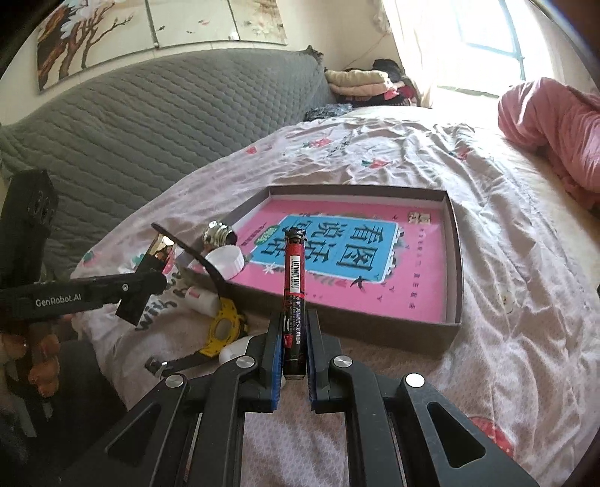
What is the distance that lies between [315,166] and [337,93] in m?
1.556

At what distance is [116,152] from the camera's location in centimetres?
51.7

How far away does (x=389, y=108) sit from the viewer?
4.192ft

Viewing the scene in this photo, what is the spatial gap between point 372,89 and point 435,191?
1687 millimetres

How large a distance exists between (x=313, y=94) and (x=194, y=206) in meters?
1.360

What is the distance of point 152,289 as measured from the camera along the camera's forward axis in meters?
0.162

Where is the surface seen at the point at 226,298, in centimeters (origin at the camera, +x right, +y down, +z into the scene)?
(-6.7, 3.9, 21.5)

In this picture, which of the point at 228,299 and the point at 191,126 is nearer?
the point at 228,299

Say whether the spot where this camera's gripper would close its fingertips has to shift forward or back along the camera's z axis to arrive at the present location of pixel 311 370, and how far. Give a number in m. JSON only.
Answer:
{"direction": "back", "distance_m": 0.053}

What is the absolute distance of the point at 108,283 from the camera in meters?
0.118

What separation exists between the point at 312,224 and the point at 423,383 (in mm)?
270

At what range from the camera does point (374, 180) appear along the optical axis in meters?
0.395

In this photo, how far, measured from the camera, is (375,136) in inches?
23.89

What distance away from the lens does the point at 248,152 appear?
719 millimetres

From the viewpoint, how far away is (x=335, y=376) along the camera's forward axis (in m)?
0.074

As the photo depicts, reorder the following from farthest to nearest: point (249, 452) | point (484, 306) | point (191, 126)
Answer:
1. point (191, 126)
2. point (484, 306)
3. point (249, 452)

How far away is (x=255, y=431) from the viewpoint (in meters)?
0.128

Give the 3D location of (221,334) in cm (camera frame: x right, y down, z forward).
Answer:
(-7.1, 7.5, 20.7)

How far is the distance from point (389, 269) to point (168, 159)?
0.801 m

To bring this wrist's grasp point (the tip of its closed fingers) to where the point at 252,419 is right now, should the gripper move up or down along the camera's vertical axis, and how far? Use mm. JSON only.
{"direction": "down", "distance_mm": 83}

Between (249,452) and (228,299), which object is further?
(228,299)

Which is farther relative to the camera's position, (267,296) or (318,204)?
(318,204)

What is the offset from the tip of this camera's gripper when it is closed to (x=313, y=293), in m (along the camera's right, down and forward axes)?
(0.015, -0.003, 0.086)

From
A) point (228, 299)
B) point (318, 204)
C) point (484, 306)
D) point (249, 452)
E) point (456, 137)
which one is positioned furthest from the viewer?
point (456, 137)

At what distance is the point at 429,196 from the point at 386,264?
0.471 feet

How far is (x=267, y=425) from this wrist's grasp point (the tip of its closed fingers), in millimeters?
87

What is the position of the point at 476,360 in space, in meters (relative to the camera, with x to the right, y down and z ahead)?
(0.126, 0.072, 0.113)
